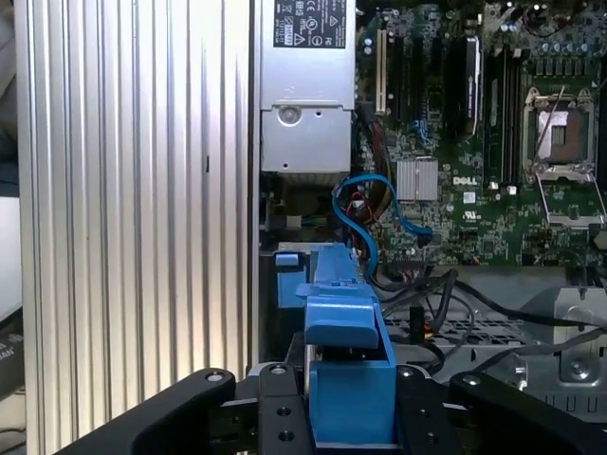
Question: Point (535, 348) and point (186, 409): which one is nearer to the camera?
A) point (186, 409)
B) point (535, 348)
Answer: A

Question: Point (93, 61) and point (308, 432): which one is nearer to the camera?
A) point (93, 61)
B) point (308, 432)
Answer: B

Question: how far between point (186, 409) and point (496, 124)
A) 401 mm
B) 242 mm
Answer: A

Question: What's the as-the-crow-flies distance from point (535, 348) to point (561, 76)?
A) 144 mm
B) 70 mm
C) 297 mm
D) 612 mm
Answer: C

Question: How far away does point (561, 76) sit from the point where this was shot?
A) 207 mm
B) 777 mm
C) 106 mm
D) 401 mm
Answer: D

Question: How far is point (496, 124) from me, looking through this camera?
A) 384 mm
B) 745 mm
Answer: A

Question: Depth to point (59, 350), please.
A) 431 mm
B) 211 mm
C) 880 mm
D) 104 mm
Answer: A

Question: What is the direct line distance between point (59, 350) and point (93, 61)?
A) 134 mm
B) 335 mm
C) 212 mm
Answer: B

